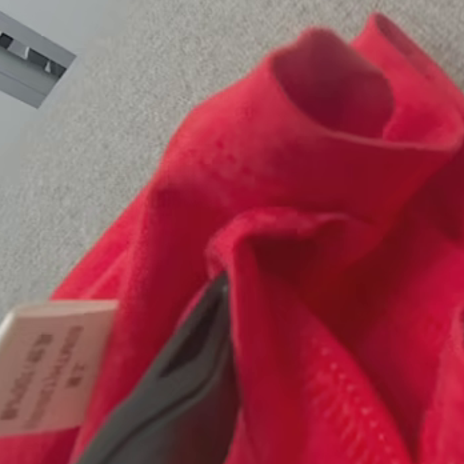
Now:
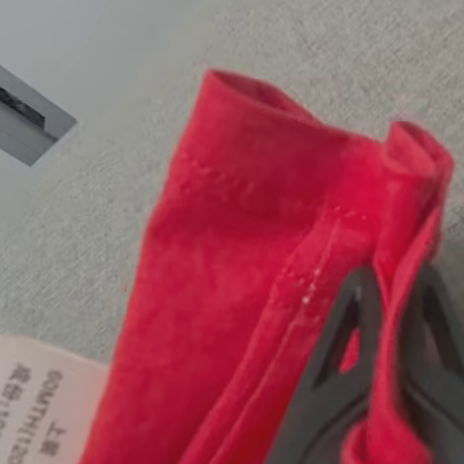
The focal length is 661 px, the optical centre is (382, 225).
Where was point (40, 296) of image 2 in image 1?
[60, 172]
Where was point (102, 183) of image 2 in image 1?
[106, 66]
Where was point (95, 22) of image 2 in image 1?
out of view
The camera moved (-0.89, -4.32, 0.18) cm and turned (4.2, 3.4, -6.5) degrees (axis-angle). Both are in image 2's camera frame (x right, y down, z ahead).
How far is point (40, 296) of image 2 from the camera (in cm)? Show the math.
Same point in image 1: (60, 172)
Lens distortion: small
Corrected for the turn = (60, 172) rotated by (-4.2, -3.4, 6.5) degrees = (18, 180)
Shift in y = 180 − 296 = -116 px
Pixels from centre = 180 − 225 = -45 px
Depth = (focal length × move down − pixels from centre × move ahead) / shift = (661 × (-4.32) − (-45) × 0.18) / (-116) = (-2855.52 − (-8.1)) / (-116) = -2847.42 / (-116) = 24.5 cm
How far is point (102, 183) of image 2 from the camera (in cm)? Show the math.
Same point in image 1: (106, 66)
Lens distortion: small
Corrected for the turn = (106, 66) rotated by (-4.2, -3.4, 6.5) degrees = (81, 80)
Shift in y = 80 − 183 = -103 px
Pixels from centre = 80 − 225 = -145 px
Depth = (focal length × move down − pixels from centre × move ahead) / shift = (661 × (-4.32) − (-145) × 0.18) / (-103) = (-2855.52 − (-26.1)) / (-103) = -2829.42 / (-103) = 27.5 cm
